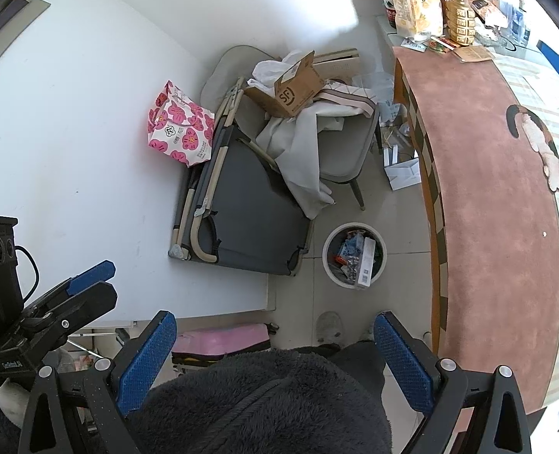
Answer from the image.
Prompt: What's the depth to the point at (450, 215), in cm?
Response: 35.8

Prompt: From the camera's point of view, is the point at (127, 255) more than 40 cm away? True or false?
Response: true

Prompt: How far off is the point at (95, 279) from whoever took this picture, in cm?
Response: 18.0

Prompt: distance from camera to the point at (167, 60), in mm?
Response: 629

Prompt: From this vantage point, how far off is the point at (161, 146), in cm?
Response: 52.7

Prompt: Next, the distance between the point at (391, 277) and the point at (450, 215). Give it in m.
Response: 0.744

